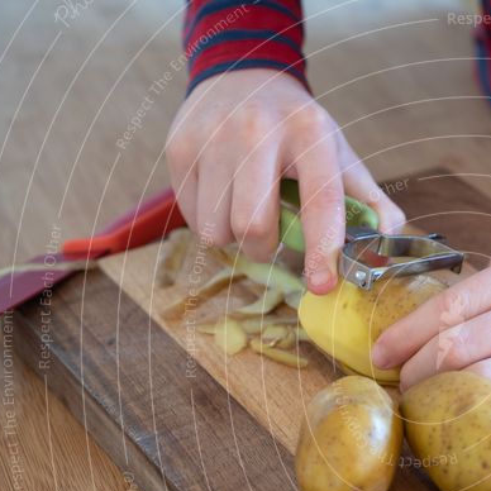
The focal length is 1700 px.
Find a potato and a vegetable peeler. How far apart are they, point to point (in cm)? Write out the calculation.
Potato: pixel (486, 449), depth ≈ 69.0 cm
Vegetable peeler: pixel (394, 256), depth ≈ 80.9 cm
Offset across the image ≈ 9.6 cm
Depth offset = 80.9 − 69.0 = 11.9 cm
Straight-line distance = √(offset across the image² + depth offset²) = √(9.6² + 11.9²) = 15.3 cm
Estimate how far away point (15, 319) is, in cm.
84.7
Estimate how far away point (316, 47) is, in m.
1.180
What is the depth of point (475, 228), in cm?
90.2
